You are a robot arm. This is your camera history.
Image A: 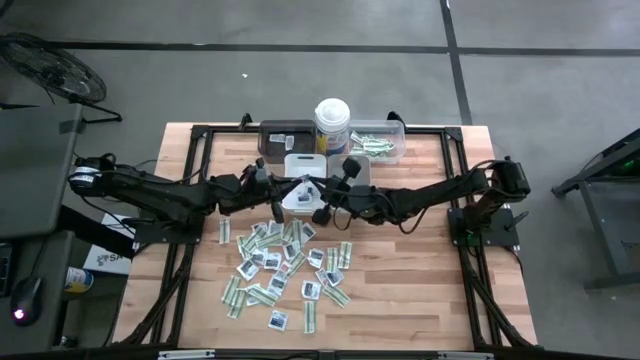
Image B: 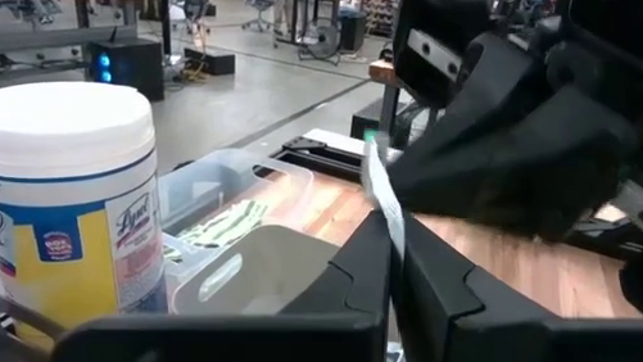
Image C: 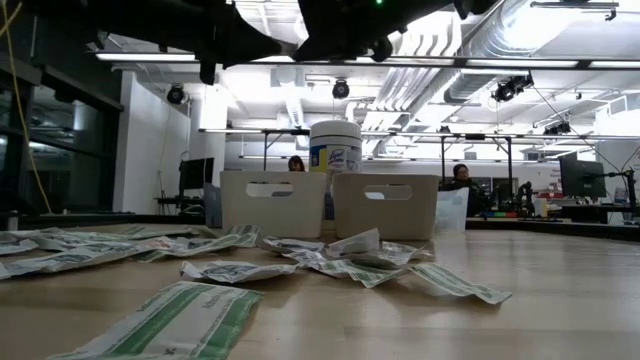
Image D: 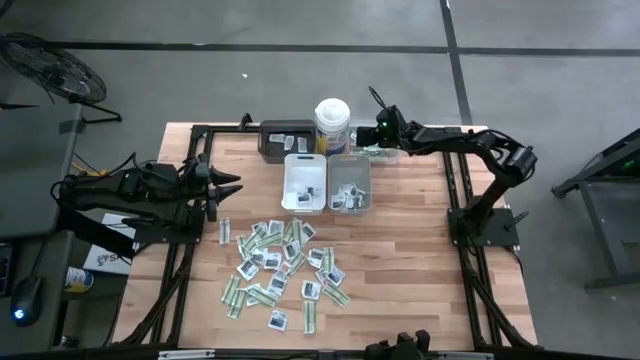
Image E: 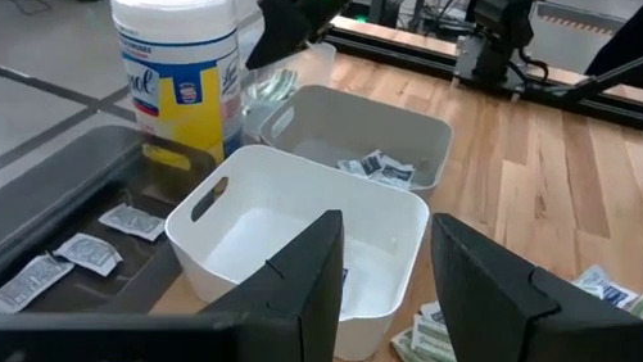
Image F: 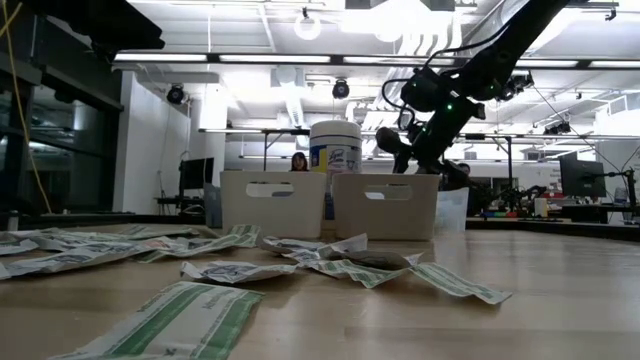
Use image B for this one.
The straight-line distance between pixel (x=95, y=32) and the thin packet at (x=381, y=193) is 363 centimetres.
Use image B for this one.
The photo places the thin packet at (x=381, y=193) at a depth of 10 centimetres.
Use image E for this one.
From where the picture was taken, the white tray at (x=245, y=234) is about 43 centimetres away.
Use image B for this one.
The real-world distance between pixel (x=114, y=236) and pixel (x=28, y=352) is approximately 11 centimetres.
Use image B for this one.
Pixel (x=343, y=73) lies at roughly 495 centimetres from the camera.
